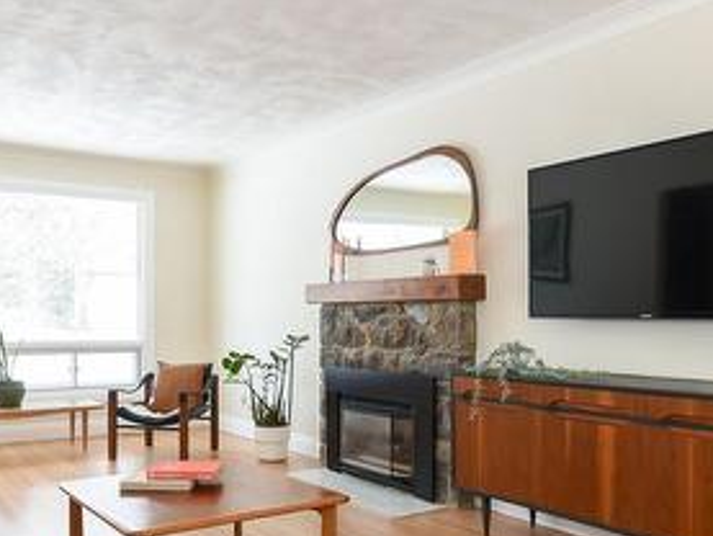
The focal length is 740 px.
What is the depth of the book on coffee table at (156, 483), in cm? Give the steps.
Endpoints: (118, 483), (195, 484)
True size ≈ 31.5 cm
Size in pixels = √((195 − 118)² + (484 − 483)²) = 77 px
Distance from the camera = focal length × true size / size in pixels = 740 × 31.5 / 77 = 302.7 cm
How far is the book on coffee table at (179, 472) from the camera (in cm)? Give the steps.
Endpoints: (146, 471), (221, 471)
True size ≈ 31.5 cm
Size in pixels = 221 − 146 = 75 px
Distance from the camera = focal length × true size / size in pixels = 740 × 31.5 / 75 = 310.8 cm
